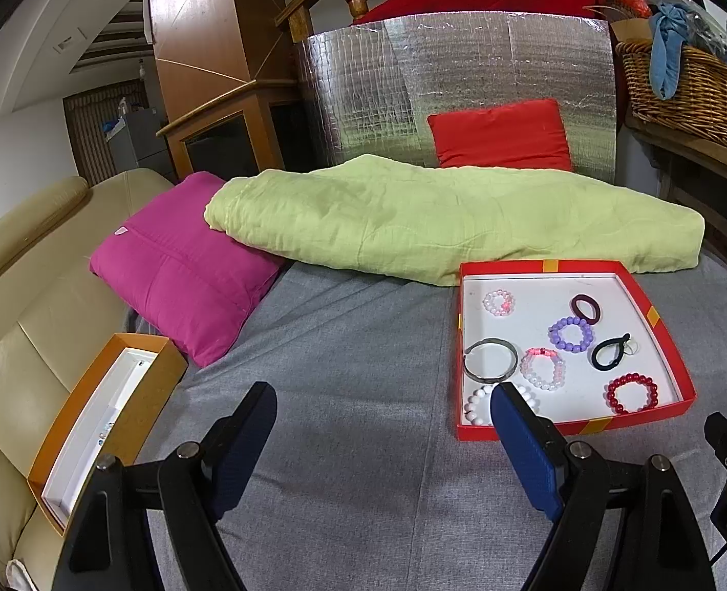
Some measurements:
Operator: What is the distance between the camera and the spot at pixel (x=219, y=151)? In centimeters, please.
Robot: Approximately 87.6 cm.
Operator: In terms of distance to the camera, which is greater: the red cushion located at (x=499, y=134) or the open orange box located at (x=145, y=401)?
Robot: the red cushion
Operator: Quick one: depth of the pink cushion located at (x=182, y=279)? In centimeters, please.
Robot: I'd estimate 46.0 cm.
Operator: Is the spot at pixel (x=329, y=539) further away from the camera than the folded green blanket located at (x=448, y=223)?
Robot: no
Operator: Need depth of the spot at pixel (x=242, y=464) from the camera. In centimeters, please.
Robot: It's 7.5 cm away.
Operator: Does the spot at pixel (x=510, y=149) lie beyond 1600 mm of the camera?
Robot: no
